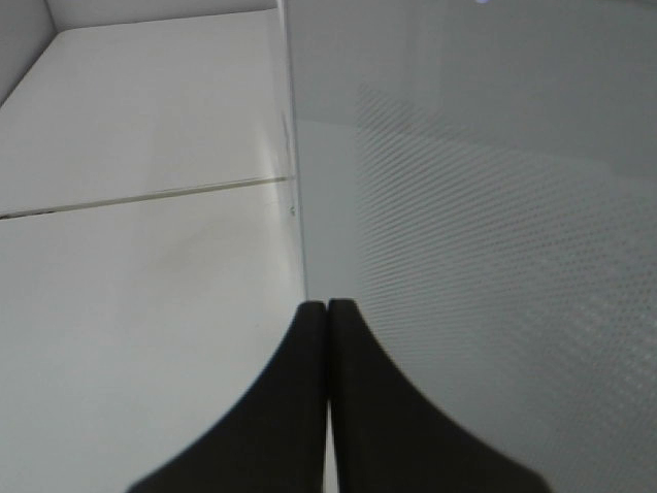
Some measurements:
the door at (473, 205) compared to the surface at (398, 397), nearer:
the surface at (398, 397)
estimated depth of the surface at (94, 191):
52.1 cm
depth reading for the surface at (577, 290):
15.4 cm
